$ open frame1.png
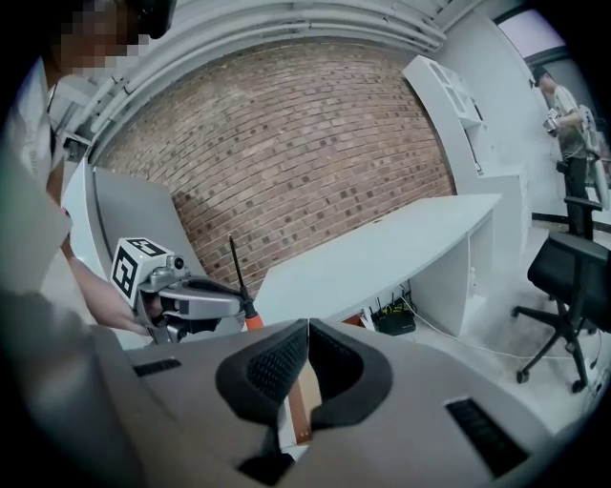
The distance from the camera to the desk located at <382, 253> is 47.0 cm.
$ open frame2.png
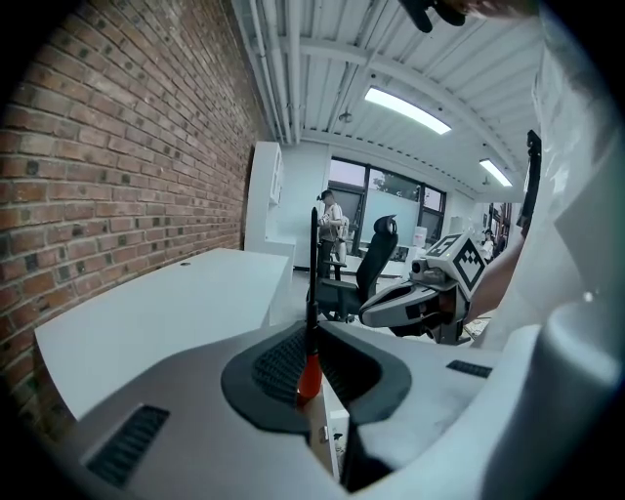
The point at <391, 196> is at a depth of 347.2 cm.
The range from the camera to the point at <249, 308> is 44.5 cm.
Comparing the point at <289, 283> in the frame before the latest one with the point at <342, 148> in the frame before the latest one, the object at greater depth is the point at <342, 148> in the frame before the latest one.
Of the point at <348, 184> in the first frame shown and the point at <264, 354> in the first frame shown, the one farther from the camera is the point at <348, 184> in the first frame shown.
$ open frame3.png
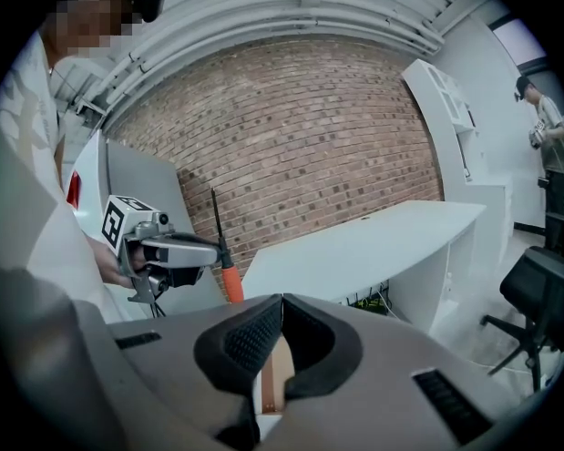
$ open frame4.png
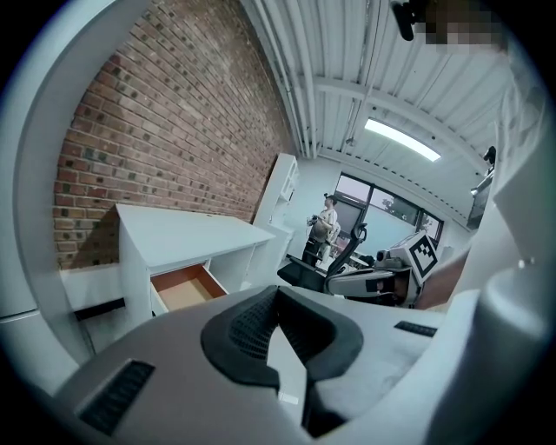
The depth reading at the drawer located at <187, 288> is 54.3 cm.
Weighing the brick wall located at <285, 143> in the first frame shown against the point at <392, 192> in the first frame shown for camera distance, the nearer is the brick wall located at <285, 143> in the first frame shown.
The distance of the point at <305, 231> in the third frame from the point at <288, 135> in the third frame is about 66.0 cm.
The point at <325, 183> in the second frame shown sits 297.3 cm from the camera.
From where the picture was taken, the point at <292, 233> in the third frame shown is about 91.7 cm away.
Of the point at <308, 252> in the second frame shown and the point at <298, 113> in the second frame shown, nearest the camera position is the point at <298, 113> in the second frame shown.
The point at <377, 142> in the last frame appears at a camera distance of 199.4 cm.
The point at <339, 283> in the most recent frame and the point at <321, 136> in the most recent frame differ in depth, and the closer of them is the point at <339, 283> in the most recent frame.
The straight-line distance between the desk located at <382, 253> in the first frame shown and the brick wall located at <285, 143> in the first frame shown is 82.9 cm.
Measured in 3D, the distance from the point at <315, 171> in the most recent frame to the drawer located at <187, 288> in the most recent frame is 351.5 cm.
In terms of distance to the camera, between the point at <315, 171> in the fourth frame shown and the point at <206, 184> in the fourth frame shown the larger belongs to the point at <315, 171> in the fourth frame shown.
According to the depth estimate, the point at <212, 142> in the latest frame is 93.5 cm from the camera.
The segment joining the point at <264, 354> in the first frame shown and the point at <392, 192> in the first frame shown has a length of 116.6 cm.
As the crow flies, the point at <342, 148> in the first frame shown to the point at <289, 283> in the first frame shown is 88.9 cm.
